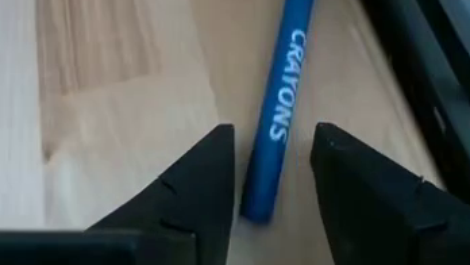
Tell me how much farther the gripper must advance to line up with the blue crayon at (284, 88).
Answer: 1.0 cm or so.
